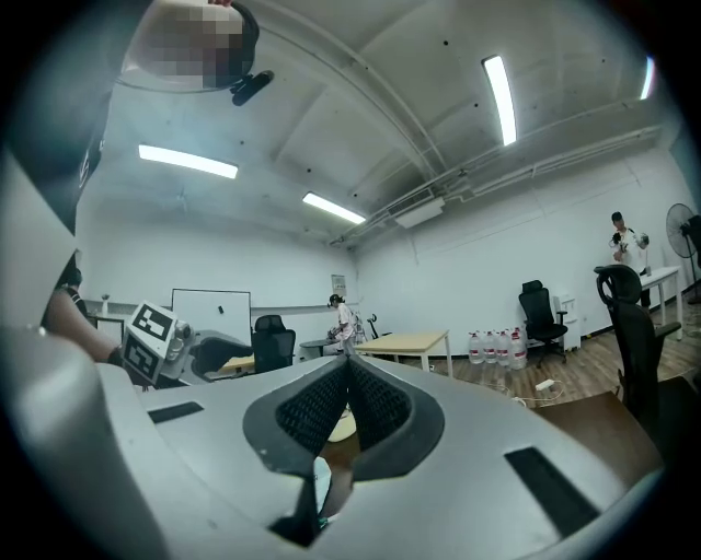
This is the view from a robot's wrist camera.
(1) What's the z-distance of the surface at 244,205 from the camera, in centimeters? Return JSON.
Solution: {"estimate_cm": 268.9}
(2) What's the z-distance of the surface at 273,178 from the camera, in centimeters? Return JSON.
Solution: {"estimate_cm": 240.4}
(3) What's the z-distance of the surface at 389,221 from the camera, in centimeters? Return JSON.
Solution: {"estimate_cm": 399.3}
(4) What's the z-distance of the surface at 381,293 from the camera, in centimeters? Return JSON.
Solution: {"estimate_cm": 406.1}
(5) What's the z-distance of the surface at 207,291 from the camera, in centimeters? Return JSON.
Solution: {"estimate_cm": 207.0}
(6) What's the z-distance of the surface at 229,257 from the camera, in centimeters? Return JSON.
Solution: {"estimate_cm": 256.7}
